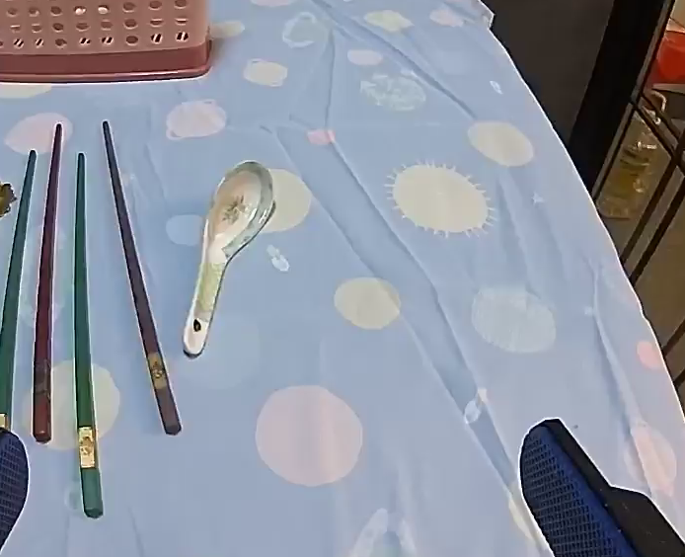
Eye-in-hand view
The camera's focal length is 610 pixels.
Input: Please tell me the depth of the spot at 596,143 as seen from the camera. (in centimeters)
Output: 129.2cm
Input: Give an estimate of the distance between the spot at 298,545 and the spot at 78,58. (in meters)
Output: 0.383m
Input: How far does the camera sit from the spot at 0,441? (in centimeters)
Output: 9.5cm
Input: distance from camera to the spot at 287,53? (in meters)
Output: 0.477m
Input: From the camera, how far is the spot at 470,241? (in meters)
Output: 0.354m
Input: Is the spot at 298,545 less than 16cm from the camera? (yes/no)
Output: No
